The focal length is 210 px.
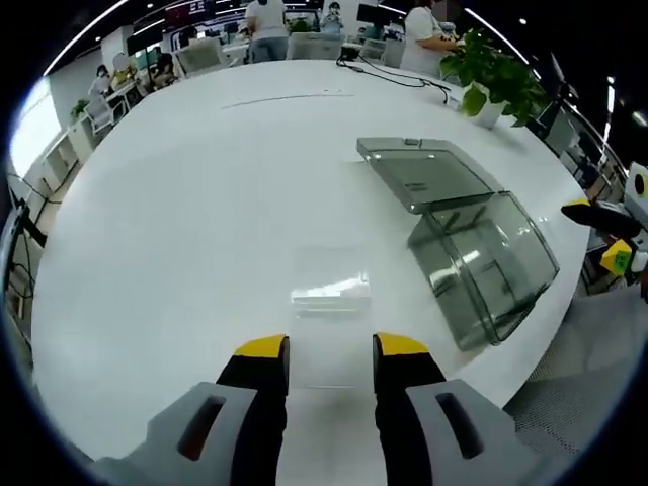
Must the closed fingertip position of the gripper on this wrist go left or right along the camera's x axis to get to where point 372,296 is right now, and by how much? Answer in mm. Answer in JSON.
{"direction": "right", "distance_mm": 28}

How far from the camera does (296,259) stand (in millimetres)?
163

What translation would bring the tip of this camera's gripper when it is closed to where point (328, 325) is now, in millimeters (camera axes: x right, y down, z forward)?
(-4, -1, 22)

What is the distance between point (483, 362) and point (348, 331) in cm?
12.4

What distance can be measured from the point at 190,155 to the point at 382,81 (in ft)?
2.019

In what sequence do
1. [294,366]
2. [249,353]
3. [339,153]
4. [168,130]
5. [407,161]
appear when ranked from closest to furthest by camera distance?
[249,353]
[294,366]
[407,161]
[339,153]
[168,130]

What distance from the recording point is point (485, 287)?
16.2 cm

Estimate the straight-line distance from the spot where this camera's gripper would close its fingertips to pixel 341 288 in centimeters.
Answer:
4.6

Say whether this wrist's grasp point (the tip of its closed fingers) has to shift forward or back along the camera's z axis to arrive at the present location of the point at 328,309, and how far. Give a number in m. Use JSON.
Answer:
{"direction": "forward", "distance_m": 0.029}

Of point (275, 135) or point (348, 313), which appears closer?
point (348, 313)

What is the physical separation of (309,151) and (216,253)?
16.3cm

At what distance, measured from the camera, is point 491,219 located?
214mm

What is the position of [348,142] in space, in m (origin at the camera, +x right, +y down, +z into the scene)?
(0.026, -0.134, 0.265)

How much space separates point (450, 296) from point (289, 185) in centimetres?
17.9

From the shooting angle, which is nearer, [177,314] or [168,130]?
[177,314]

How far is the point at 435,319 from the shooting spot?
14.5cm

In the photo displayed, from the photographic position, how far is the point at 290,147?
0.809ft

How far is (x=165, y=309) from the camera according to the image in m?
0.126

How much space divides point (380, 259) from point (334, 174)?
108 mm

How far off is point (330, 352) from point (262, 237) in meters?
0.105

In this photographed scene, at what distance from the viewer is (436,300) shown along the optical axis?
15.4 cm

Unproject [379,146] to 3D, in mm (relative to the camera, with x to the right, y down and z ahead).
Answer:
(56, -107, 219)

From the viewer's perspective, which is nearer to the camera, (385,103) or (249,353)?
(249,353)

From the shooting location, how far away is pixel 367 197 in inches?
8.19

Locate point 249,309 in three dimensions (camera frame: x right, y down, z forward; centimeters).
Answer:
(-5.6, 4.8, 13.8)

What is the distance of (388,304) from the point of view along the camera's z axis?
15.0cm

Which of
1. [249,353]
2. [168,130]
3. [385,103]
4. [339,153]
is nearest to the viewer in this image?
[249,353]
